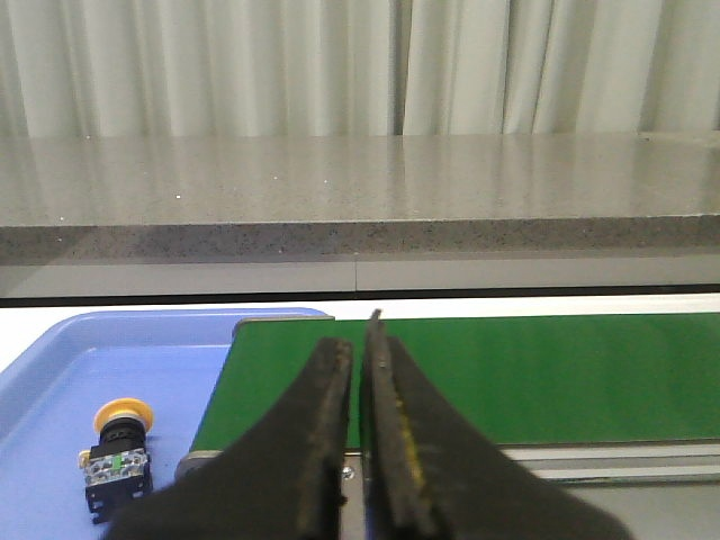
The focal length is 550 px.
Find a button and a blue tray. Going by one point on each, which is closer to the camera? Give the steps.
Button: at (116, 451), depth ≈ 35.5 cm
Blue tray: at (68, 372), depth ≈ 49.2 cm
Comparison: 35.5 < 49.2
Closer: button
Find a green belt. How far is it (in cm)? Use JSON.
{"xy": [540, 372], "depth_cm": 36.7}
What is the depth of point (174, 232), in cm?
59.5
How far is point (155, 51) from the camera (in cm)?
99.0
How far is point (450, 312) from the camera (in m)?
0.594
